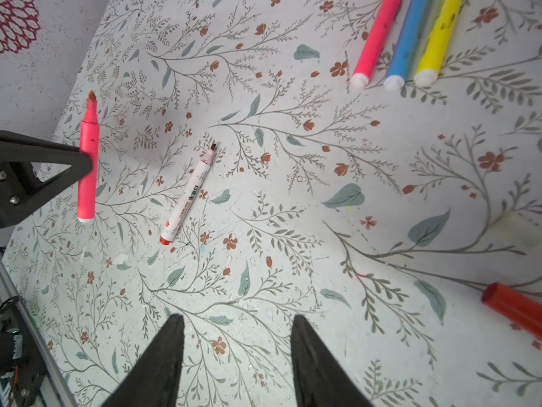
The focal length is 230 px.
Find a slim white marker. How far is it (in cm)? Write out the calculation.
Pixel: (189, 197)
Endpoints: (163, 244), (215, 143)
Size in pixels = sqrt((215 - 163)^2 + (244 - 143)^2) = 114 px
Physical size ≈ 13.6 cm
Depth = focal length * physical size / size in pixels = 230 * 13.6 / 114 = 27.4 cm
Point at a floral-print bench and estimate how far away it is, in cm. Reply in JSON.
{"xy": [301, 247], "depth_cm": 21.0}
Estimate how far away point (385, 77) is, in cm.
19.8
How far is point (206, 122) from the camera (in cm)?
30.5
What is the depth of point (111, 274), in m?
0.331
